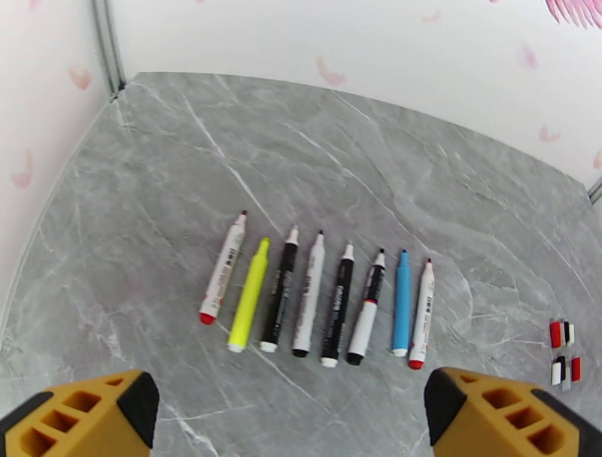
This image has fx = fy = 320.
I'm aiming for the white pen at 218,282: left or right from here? left
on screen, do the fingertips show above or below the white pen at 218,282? Below.
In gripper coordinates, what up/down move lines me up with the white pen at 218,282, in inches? 3.5 down
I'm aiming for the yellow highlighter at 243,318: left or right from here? left
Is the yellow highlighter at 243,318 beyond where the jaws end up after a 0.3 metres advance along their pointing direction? No.
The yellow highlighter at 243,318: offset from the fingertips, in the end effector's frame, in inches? 1.9 to the left, 4.4 down, 6.2 forward
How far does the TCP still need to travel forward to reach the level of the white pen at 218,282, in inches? 7.2
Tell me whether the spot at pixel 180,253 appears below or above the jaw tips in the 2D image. Above.
